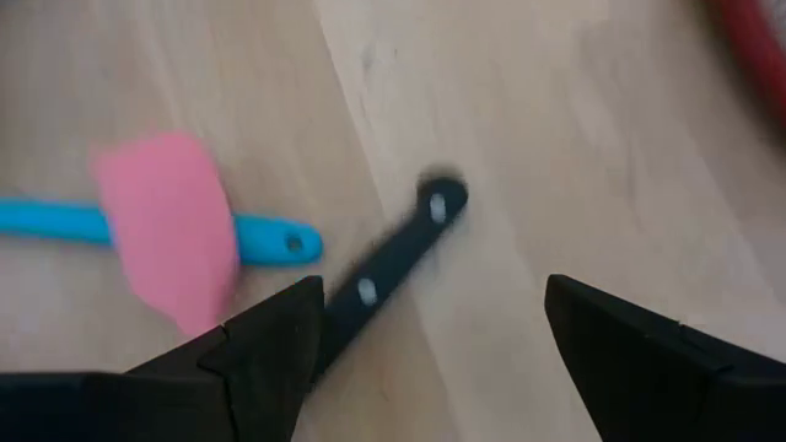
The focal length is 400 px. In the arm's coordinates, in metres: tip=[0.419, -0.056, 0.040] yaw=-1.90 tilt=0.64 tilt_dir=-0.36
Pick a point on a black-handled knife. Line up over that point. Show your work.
Black-handled knife: at (392, 273)
Spot straight below the gripper: (420, 303)
Gap right in the picture ≈ -0.011 m
Gap up in the picture ≈ 0.009 m
Picture right, in the arm's axes = (cos(yaw), sin(yaw)) = (cos(-1.90), sin(-1.90)) = (-0.323, -0.946)
Picture up, in the arm's axes = (-sin(yaw), cos(yaw)) = (0.946, -0.323)
Move = gap right × picture right + gap up × picture up = -0.011 × (-0.323, -0.946) + 0.009 × (0.946, -0.323) = (0.012, 0.007) m
Target = tip + move = (0.419, -0.056) + (0.012, 0.007) = (0.431, -0.049) m
Distance to move = √(0.012² + 0.007²) = 0.014 m
Already lined up (within 0.02 m)? 0.014 < 0.02, so yes
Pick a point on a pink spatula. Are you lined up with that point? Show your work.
Pink spatula: at (170, 221)
Spot straight below the gripper: (420, 303)
Gap right in the picture ≈ -0.087 m
Gap up in the picture ≈ 0.024 m
Picture right, in the arm's axes = (cos(yaw), sin(yaw)) = (cos(-1.90), sin(-1.90)) = (-0.323, -0.946)
Picture up, in the arm's axes = (-sin(yaw), cos(yaw)) = (0.946, -0.323)
Move = gap right × picture right + gap up × picture up = -0.087 × (-0.323, -0.946) + 0.024 × (0.946, -0.323) = (0.051, 0.075) m
Target = tip + move = (0.419, -0.056) + (0.051, 0.075) = (0.470, 0.019) m
Distance to move = √(0.051² + 0.075²) = 0.091 m
Lined up (within 0.02 m)? 0.091 ≥ 0.02, so no
